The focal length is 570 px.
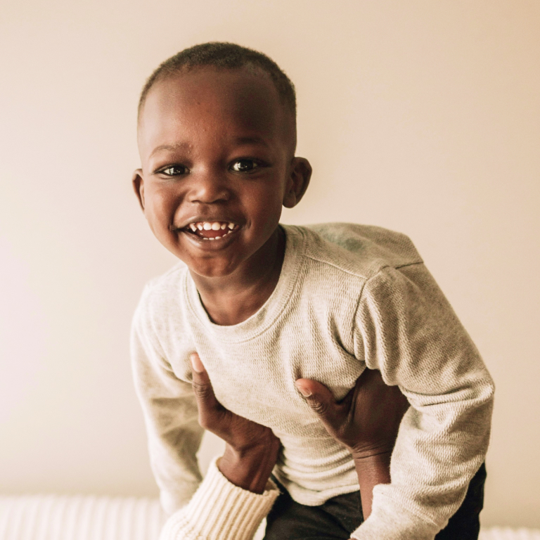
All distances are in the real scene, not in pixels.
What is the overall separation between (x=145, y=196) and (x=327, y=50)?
21.2 inches

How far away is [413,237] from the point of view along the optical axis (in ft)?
3.66

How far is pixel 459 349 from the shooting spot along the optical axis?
0.65 meters

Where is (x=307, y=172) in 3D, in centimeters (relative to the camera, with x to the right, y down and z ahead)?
(4, -11, 67)

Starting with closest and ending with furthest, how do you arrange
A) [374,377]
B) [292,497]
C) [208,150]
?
[208,150] < [374,377] < [292,497]

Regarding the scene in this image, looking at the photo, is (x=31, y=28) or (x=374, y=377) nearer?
(x=374, y=377)

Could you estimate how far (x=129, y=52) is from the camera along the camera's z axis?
1017mm

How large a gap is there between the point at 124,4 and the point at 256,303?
636 millimetres

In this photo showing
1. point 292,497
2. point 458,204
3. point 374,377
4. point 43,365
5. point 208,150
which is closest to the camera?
point 208,150

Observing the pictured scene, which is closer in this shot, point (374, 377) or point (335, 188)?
point (374, 377)

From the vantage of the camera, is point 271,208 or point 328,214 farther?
point 328,214

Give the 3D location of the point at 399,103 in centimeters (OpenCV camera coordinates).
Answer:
(23, -30, 102)

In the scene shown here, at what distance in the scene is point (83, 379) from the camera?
1.29 meters

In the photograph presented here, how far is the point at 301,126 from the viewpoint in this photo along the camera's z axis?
105 centimetres

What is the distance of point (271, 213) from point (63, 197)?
669 mm

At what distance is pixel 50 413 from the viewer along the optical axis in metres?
1.33

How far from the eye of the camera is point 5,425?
135 centimetres

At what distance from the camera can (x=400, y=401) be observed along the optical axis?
2.51ft

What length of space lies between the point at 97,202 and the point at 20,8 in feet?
1.19

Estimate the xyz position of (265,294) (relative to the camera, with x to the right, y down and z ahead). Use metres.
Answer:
(-0.01, 0.03, 0.68)

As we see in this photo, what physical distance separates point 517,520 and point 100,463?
100cm

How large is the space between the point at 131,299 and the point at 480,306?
2.37ft

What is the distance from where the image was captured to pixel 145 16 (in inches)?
39.3
